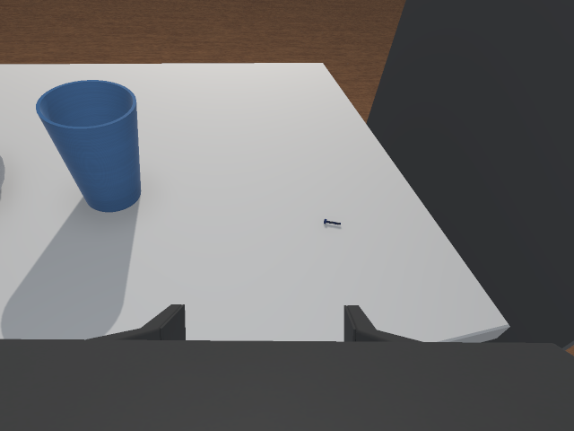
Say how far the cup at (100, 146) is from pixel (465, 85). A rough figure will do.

21 in

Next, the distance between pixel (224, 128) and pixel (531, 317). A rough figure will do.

20 in

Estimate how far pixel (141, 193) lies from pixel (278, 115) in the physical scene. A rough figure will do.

10 in

